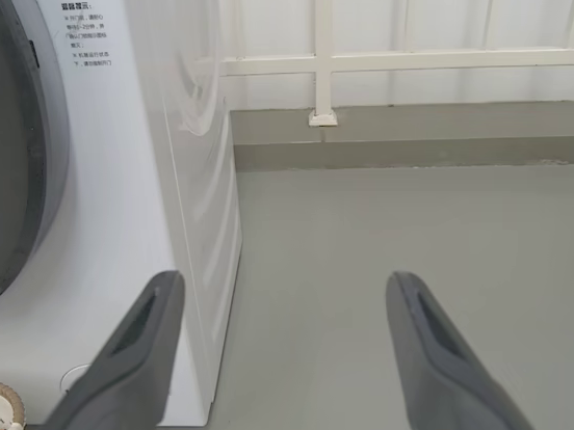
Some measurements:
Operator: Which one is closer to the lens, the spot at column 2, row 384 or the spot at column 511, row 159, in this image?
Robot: The spot at column 2, row 384.
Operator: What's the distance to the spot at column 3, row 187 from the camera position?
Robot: 380mm.
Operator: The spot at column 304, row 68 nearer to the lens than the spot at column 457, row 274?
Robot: No.
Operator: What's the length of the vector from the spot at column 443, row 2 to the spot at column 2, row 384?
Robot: 1113mm.
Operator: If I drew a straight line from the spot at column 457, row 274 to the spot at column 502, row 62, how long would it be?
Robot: 569mm.
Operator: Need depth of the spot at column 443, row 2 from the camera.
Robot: 1155mm.
